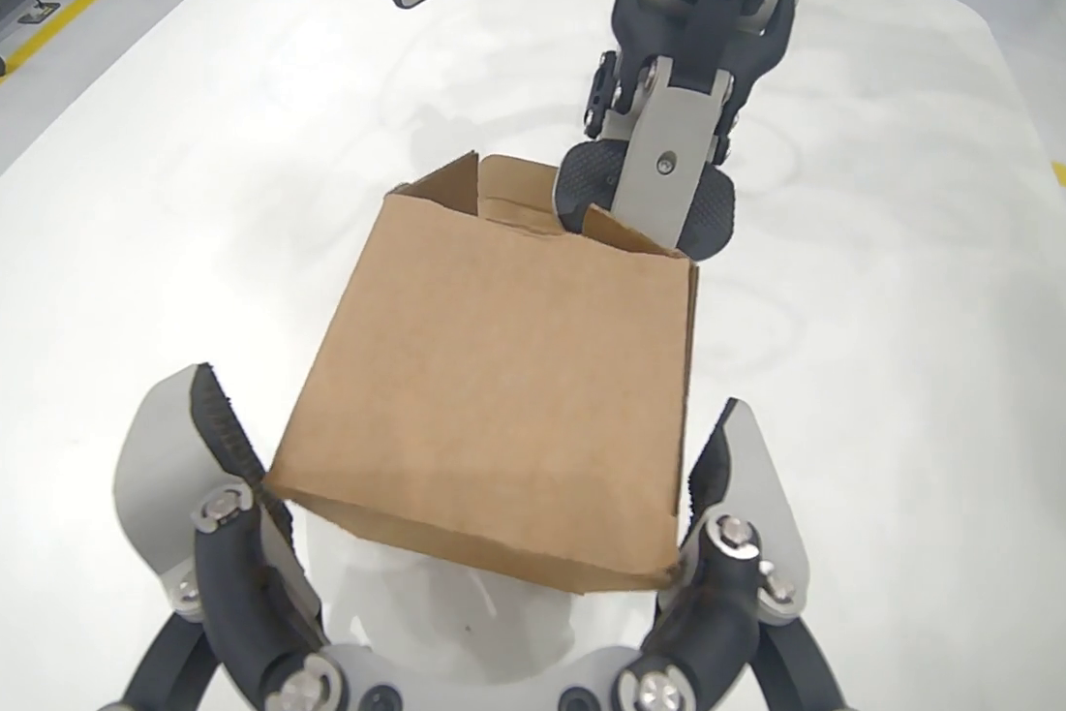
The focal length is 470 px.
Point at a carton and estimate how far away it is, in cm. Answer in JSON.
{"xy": [496, 375], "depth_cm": 10.2}
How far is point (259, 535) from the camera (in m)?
0.078
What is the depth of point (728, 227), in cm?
15.1
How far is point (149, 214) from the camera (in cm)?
21.7
